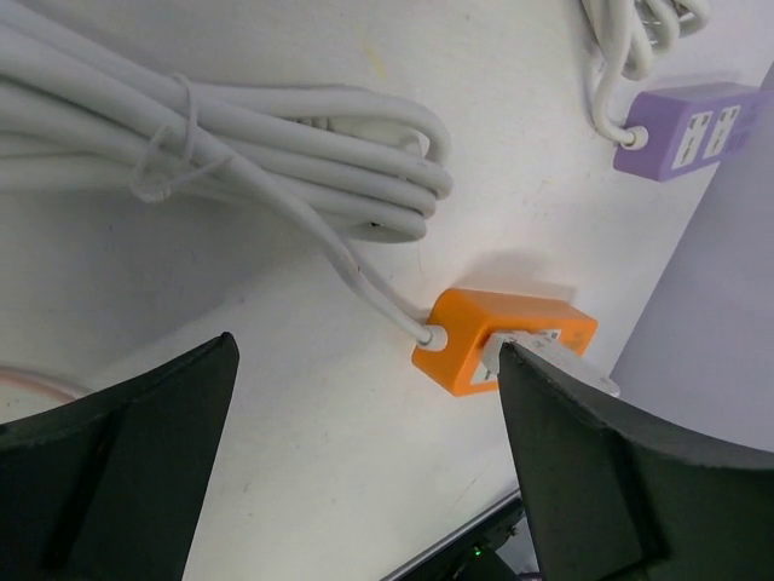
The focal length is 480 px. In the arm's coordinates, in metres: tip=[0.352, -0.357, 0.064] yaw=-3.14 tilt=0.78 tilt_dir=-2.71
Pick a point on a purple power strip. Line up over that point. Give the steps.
Purple power strip: at (697, 126)
Spot straight below the gripper: (285, 286)
Gap right in the picture ≈ 0.269 m
Gap up in the picture ≈ 0.024 m
Picture right, in the arm's axes = (cos(yaw), sin(yaw)) = (cos(-3.14), sin(-3.14)) = (-1.000, -0.002)
Picture up, in the arm's axes = (-sin(yaw), cos(yaw)) = (0.002, -1.000)
Move = gap right * picture right + gap up * picture up = 0.269 * (-1.000, -0.002) + 0.024 * (0.002, -1.000) = (-0.269, -0.025) m
New position = tip + move = (0.352, -0.357) + (-0.269, -0.025) = (0.083, -0.382) m
Length of the move = sqrt((-0.269)^2 + (-0.025)^2) = 0.270 m
Already lined up (within 0.02 m)? 0.270 >= 0.02, so no
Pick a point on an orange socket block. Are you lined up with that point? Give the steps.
Orange socket block: at (472, 315)
Spot straight below the gripper: (285, 286)
Gap right in the picture ≈ 0.088 m
Gap up in the picture ≈ -0.043 m
Picture right, in the arm's axes = (cos(yaw), sin(yaw)) = (cos(-3.14), sin(-3.14)) = (-1.000, -0.002)
Picture up, in the arm's axes = (-sin(yaw), cos(yaw)) = (0.002, -1.000)
Move = gap right * picture right + gap up * picture up = 0.088 * (-1.000, -0.002) + (-0.043) * (0.002, -1.000) = (-0.088, 0.043) m
New position = tip + move = (0.352, -0.357) + (-0.088, 0.043) = (0.264, -0.314) m
Length of the move = sqrt((-0.088)^2 + 0.043^2) = 0.098 m
Lined up (within 0.02 m)? 0.098 >= 0.02, so no
